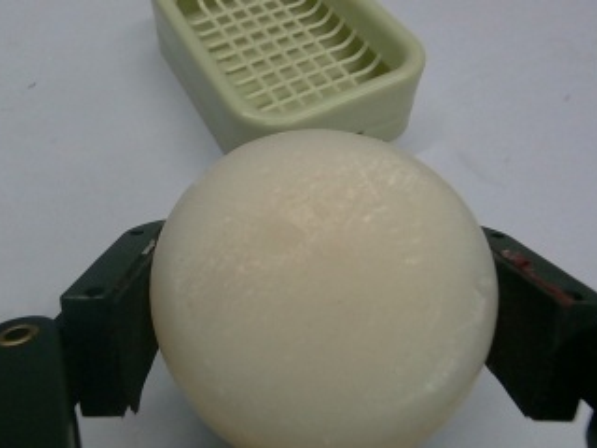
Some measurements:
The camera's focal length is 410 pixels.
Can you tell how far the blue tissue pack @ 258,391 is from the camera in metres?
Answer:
blue tissue pack not visible
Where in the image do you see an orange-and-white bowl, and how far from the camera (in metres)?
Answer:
not in the image
Point to the dish.
Answer:
286,64
At what distance from the camera does point 8,45 appear in metres?
Answer:
0.201
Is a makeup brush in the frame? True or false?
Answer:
false
Give me the range from the camera to point 575,297. Give it in metres.
Answer:
0.070
